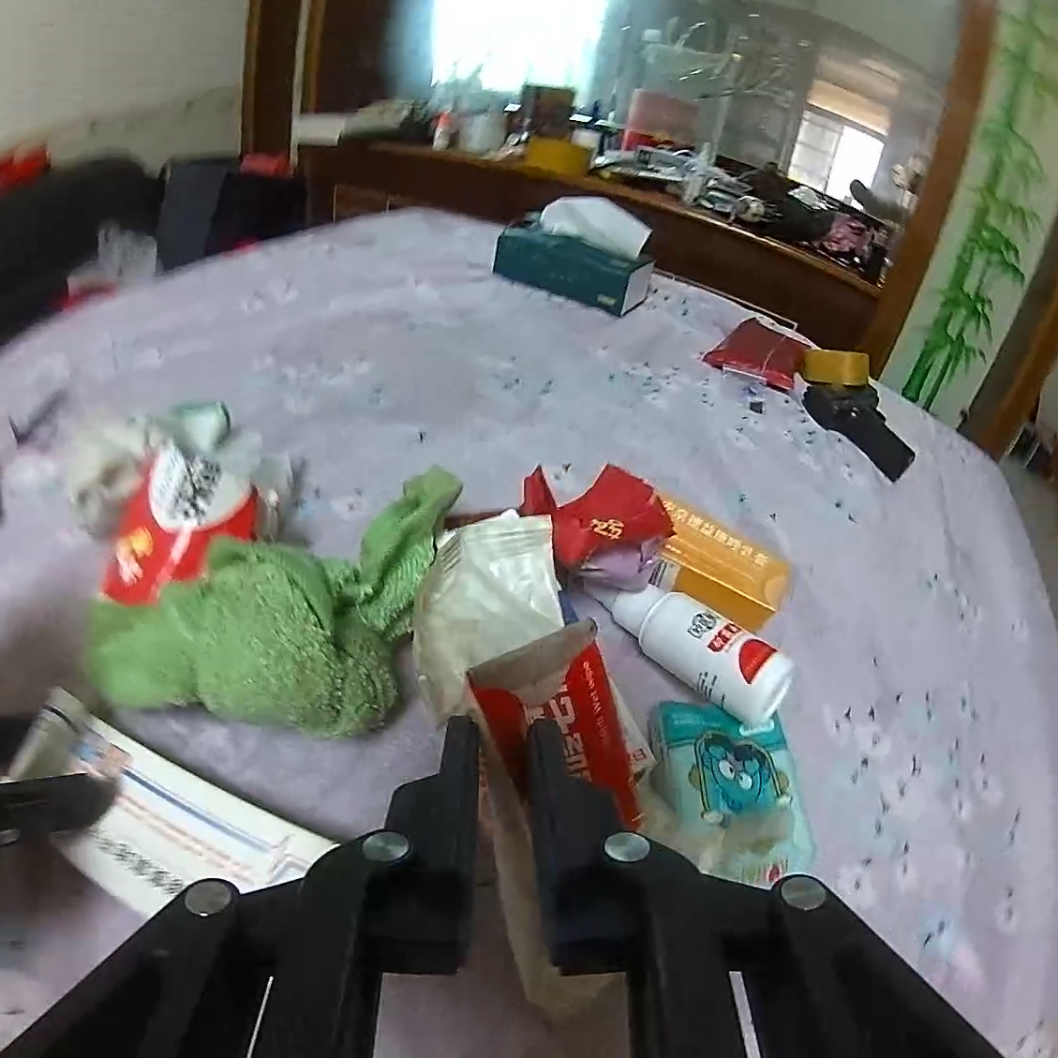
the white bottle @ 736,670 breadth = 2.8 centimetres.
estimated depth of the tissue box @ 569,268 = 49.8 centimetres.
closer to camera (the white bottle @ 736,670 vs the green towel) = The green towel.
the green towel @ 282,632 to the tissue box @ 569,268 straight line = 49.0 centimetres.
